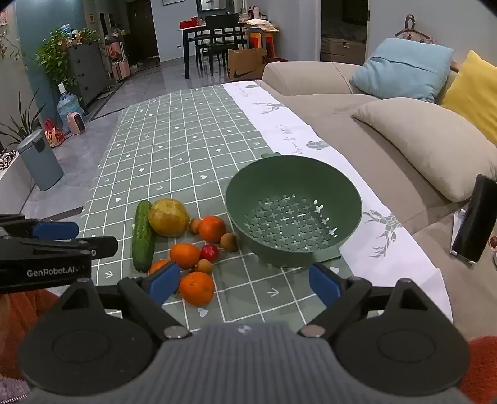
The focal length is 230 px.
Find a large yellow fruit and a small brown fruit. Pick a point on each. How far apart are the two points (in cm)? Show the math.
Large yellow fruit: pixel (168, 215), depth ≈ 34.1 cm
Small brown fruit: pixel (228, 240), depth ≈ 34.1 cm
Offset across the image ≈ 10.0 cm
Depth offset = 34.1 − 34.1 = 0.0 cm
Straight-line distance = √(offset across the image² + depth offset²) = √(10.0² + 0.0²) = 10.0 cm
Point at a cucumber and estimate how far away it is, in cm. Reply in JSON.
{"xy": [143, 236], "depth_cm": 34.0}
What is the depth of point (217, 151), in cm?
55.5
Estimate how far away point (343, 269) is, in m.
0.32
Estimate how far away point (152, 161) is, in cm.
55.0
